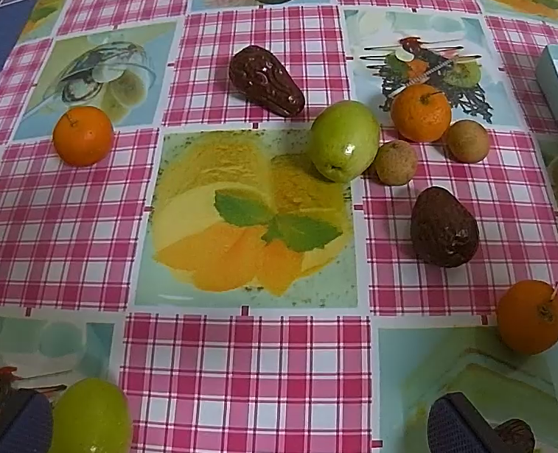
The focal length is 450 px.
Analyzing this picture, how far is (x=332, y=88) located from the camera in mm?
292

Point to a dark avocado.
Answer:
(517, 438)

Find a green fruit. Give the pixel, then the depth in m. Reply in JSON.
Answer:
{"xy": [89, 431], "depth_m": 0.161}

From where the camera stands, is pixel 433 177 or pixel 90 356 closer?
pixel 90 356

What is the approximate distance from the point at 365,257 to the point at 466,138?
94mm

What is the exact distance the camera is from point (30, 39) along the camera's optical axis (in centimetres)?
35.0

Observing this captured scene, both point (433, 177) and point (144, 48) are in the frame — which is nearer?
point (433, 177)

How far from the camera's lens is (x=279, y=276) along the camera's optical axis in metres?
0.228

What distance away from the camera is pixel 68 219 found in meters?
0.252

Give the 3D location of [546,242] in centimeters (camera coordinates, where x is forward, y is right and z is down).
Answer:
(23.1, 15.6, 0.7)

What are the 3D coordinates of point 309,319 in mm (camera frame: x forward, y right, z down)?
(216, 15, 45)

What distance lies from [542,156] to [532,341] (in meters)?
0.137

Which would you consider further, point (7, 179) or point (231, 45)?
point (231, 45)

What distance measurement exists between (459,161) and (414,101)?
1.83 inches

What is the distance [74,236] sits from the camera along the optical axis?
245mm

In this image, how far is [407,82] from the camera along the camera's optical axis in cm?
29.3

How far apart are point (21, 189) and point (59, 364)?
12.7 centimetres

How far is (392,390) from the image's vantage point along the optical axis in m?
0.197

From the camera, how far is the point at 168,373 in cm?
20.6
